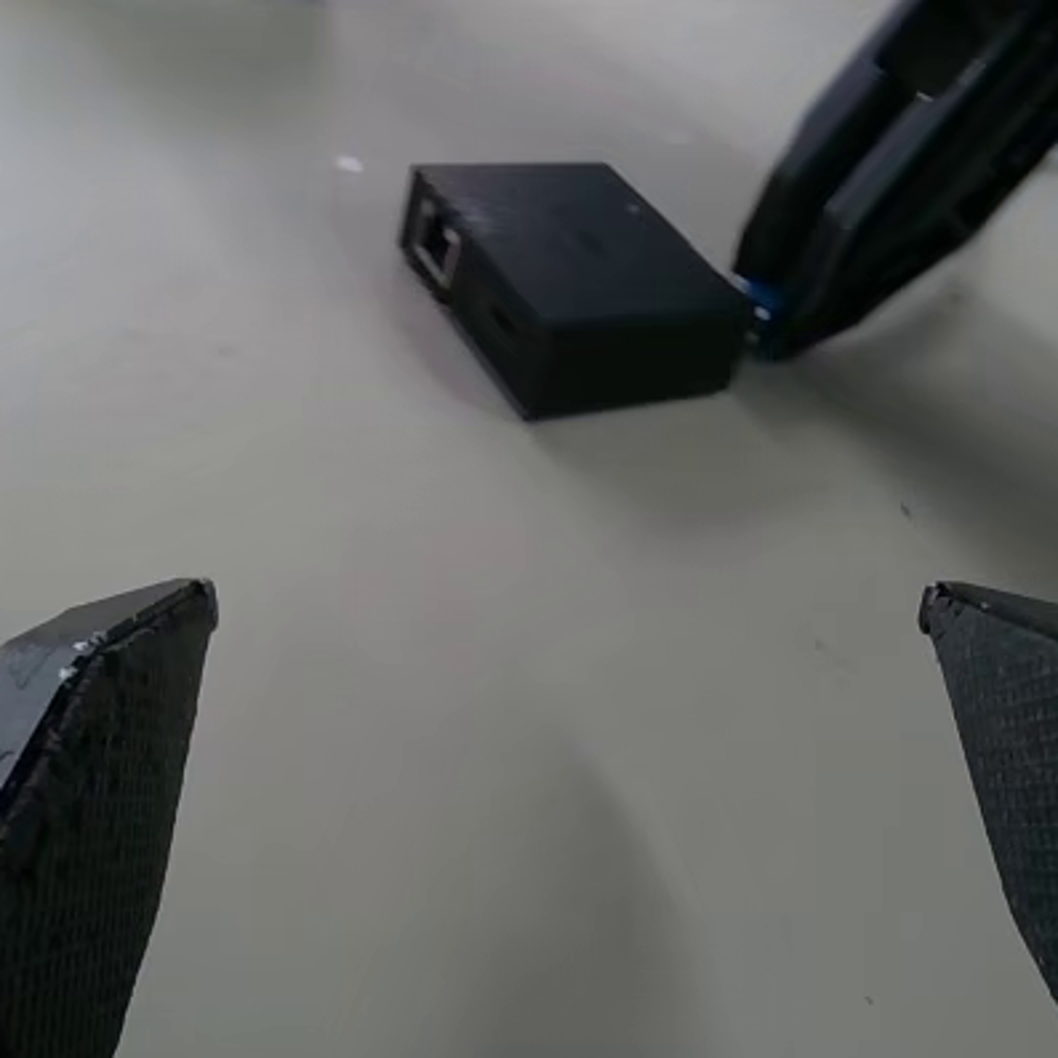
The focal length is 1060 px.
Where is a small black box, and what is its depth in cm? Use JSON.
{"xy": [576, 294], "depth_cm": 18.3}
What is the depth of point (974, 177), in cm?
18.3
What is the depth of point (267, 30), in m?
0.272
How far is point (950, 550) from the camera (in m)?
0.185
